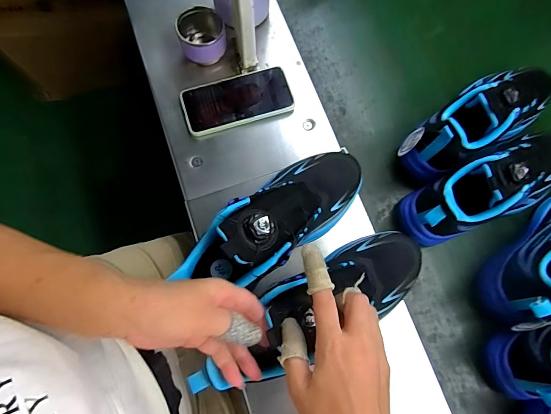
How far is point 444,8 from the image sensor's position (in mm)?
615

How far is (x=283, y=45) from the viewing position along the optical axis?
0.55m

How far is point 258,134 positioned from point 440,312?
36.6 centimetres

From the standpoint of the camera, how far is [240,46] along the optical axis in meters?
0.50

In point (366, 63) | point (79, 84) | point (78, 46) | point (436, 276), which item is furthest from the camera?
point (79, 84)

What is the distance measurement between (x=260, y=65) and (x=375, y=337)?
434 millimetres

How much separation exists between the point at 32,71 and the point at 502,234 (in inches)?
57.48

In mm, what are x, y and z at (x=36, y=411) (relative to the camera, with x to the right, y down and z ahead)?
(-139, 119, 201)

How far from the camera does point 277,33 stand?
55.9 cm

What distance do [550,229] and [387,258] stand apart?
9.21 inches

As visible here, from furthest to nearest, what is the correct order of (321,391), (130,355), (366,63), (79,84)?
(79,84) > (366,63) > (130,355) > (321,391)

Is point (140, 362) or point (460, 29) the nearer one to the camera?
point (140, 362)

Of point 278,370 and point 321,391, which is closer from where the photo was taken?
point 321,391

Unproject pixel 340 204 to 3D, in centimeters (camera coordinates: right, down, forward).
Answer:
(8.2, -0.3, 42.3)

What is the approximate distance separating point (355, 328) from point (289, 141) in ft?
1.00

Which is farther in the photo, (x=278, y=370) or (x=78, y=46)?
(x=78, y=46)

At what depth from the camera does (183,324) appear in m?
0.26

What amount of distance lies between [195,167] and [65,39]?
0.88m

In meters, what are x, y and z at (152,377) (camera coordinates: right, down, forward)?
(-0.119, 0.165, 0.330)

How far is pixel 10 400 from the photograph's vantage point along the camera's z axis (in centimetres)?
19.4

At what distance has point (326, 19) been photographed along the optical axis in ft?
1.94

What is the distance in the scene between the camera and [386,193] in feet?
1.68

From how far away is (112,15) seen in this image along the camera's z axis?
0.97m
